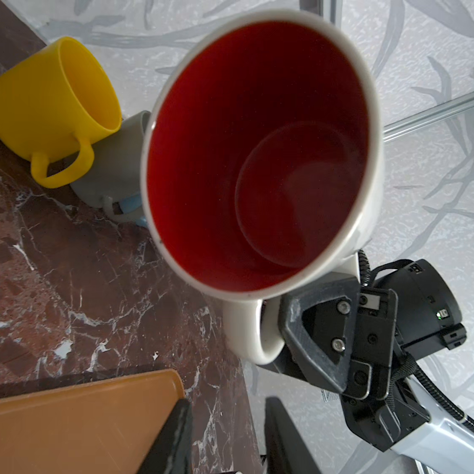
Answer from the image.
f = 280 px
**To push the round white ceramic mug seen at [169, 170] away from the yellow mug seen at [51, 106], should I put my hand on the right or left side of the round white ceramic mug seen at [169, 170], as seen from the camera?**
left

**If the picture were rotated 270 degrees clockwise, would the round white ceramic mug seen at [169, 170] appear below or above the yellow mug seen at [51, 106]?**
above

